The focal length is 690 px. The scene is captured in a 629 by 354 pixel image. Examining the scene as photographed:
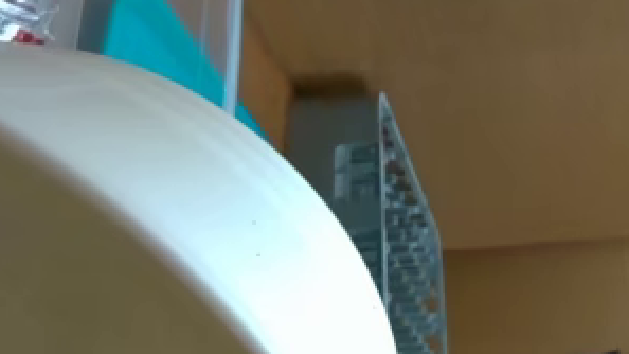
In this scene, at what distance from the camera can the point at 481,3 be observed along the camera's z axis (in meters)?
0.631

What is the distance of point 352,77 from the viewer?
75.1 centimetres

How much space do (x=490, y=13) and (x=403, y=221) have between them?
0.451m

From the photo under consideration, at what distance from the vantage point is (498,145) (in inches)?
34.94

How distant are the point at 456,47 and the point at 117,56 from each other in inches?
15.04

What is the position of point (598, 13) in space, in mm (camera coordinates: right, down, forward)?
(274, -157, 633)

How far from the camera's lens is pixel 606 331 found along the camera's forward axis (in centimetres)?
120.8

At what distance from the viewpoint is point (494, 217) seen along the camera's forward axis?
1.113 metres

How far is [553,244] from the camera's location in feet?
4.201

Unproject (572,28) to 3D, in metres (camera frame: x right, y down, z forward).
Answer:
(0.257, -0.147, 0.656)

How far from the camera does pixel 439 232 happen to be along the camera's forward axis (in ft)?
3.868

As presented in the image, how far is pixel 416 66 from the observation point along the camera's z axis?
72.9 centimetres

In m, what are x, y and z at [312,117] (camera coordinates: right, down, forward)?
(0.000, -0.063, 0.740)

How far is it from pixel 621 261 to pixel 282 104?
0.836m

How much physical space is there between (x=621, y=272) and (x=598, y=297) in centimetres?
6.8

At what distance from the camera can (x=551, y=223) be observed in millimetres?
1129
